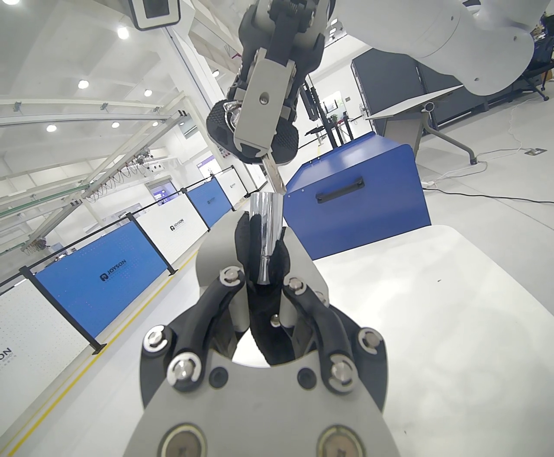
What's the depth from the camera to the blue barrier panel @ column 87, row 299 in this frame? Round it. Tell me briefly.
2.4 meters from the camera.
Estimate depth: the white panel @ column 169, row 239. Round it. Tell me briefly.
Roughly 3.7 meters from the viewpoint.
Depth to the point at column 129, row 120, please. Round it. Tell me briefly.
4.7 meters from the camera.
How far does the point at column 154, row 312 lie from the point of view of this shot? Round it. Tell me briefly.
Approximately 2.5 meters.
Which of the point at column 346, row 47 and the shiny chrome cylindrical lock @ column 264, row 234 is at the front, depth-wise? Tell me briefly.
Going with the shiny chrome cylindrical lock @ column 264, row 234.
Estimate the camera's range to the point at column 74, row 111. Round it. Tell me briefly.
Estimated at 3.9 meters.
